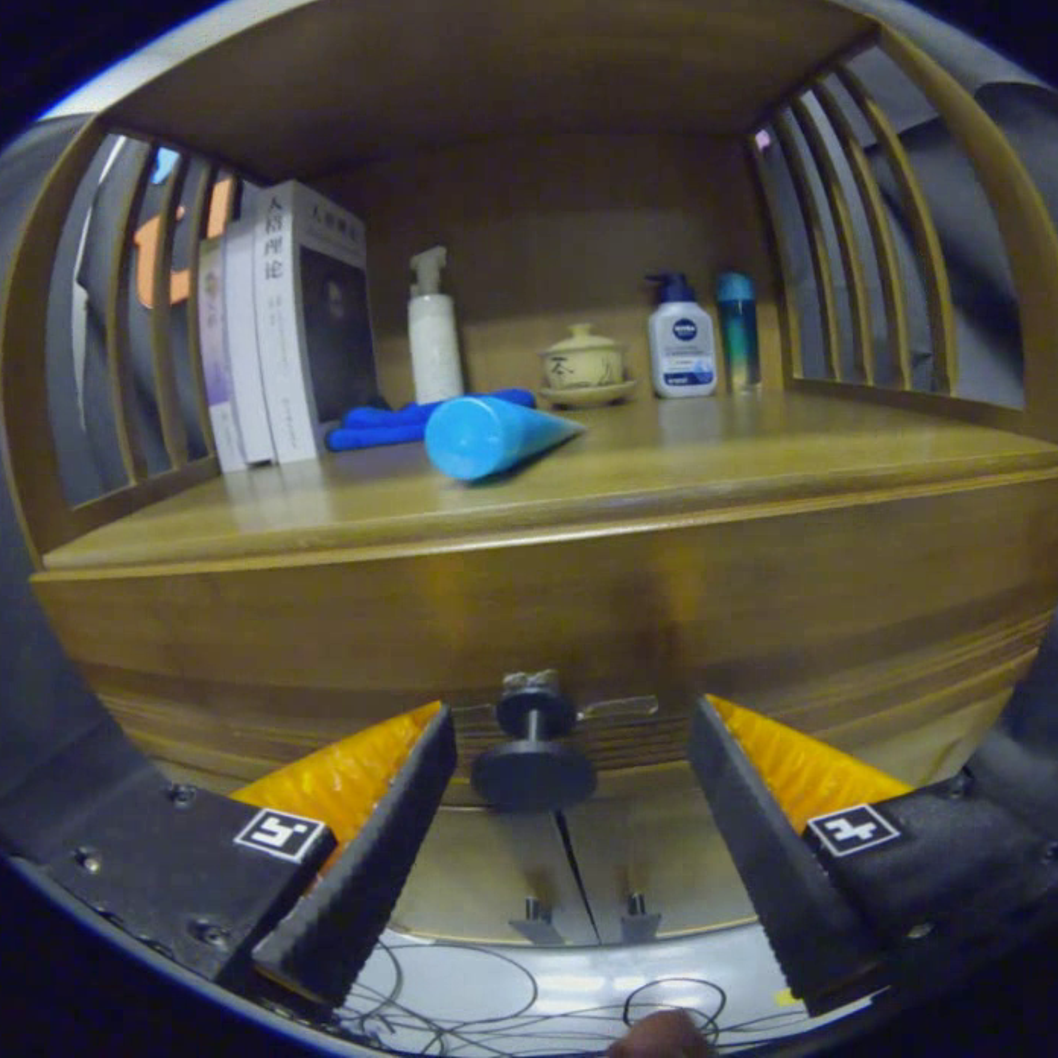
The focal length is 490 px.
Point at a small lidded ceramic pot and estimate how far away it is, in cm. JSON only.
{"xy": [584, 361], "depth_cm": 37.2}
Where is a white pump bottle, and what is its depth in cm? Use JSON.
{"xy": [433, 336], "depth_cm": 39.0}
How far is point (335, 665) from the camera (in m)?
0.143
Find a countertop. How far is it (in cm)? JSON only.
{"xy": [804, 475], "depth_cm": 13.6}
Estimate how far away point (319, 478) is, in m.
0.224
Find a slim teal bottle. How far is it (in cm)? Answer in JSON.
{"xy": [738, 329], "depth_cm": 41.7}
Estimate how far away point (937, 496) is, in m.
0.134
